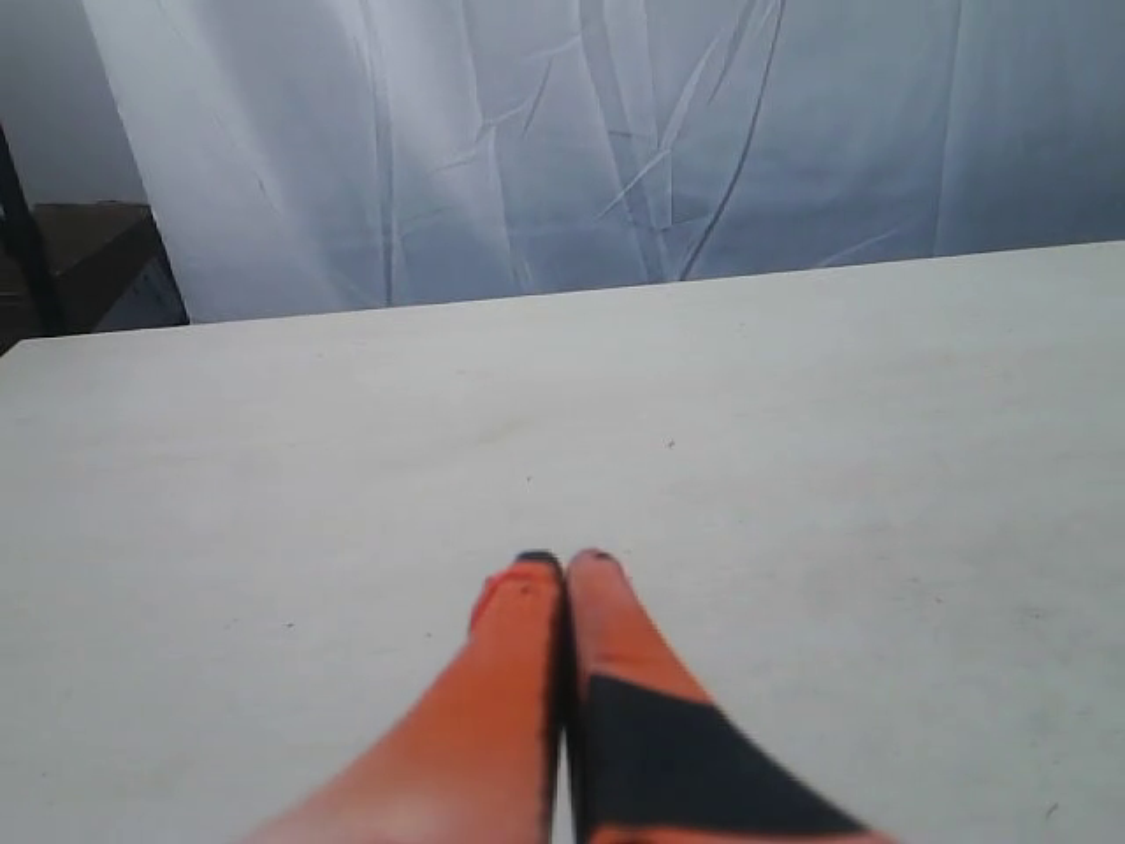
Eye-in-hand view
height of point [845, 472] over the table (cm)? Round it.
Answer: It's 0 centimetres up.
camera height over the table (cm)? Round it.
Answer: The camera is at 28 centimetres.
